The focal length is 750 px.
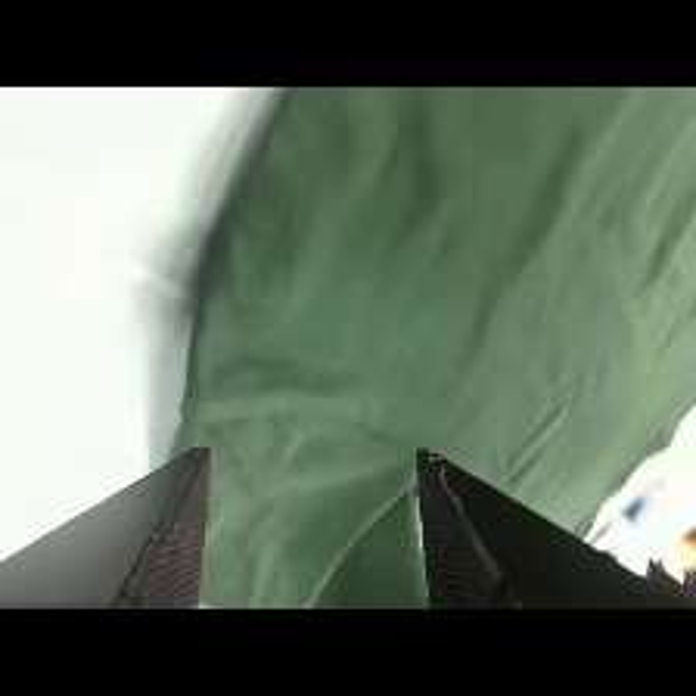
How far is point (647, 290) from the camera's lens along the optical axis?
444 millimetres

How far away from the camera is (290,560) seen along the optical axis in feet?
1.106

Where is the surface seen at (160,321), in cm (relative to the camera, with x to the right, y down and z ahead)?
(-4.6, -1.1, 20.7)

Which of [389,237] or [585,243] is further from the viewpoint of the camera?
[585,243]

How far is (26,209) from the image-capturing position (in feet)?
0.534

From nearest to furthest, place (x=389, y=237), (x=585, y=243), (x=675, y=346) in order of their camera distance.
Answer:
(x=389, y=237)
(x=585, y=243)
(x=675, y=346)

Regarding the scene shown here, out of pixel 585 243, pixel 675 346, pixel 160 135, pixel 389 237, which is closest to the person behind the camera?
pixel 160 135

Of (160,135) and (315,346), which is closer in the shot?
(160,135)

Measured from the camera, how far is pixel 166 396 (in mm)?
227

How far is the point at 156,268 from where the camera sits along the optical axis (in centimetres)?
19.6

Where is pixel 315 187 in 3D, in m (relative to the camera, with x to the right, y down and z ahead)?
(-0.003, -0.050, 0.216)

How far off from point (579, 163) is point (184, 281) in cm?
18.7

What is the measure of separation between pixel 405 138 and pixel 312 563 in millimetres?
203

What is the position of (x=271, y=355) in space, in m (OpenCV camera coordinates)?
(-0.017, -0.001, 0.247)

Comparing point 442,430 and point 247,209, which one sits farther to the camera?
point 442,430

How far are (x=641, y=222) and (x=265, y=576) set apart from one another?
0.257 meters

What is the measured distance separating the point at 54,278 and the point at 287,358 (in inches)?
3.71

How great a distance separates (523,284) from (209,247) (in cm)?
18.0

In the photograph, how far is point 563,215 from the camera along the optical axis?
325 millimetres

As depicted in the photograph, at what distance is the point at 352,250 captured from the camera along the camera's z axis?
0.798ft

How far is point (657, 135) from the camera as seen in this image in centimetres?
33.7

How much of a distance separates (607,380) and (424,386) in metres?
0.214

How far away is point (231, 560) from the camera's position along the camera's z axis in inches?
12.02
